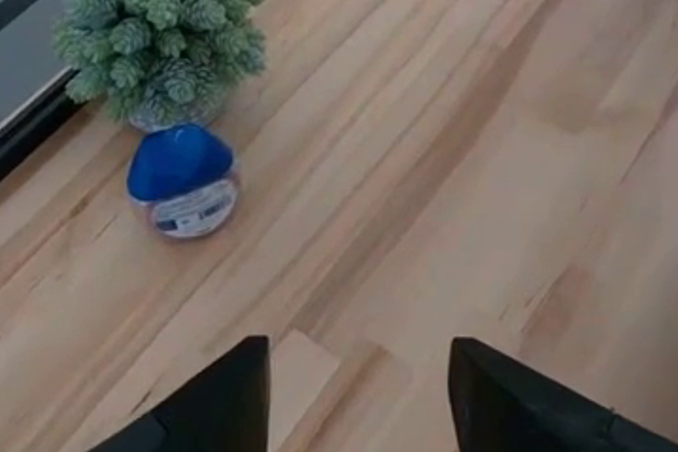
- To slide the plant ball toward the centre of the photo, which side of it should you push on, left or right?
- Left.
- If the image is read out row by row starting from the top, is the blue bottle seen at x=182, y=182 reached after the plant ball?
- Yes.
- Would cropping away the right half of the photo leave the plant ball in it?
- Yes.
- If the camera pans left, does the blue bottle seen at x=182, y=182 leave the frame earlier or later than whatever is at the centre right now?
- Later.
